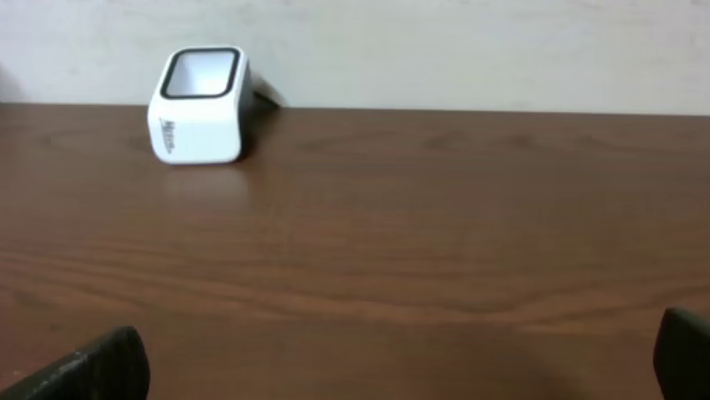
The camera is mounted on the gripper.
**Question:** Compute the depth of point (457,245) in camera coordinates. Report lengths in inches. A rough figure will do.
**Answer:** 15 in

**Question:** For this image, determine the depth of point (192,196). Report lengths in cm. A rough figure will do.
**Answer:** 46 cm

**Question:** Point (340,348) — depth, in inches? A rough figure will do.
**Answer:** 12 in

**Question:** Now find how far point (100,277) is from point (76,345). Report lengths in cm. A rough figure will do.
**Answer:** 6 cm

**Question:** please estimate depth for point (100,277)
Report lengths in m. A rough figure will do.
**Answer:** 0.38 m

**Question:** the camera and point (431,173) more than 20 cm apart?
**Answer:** yes

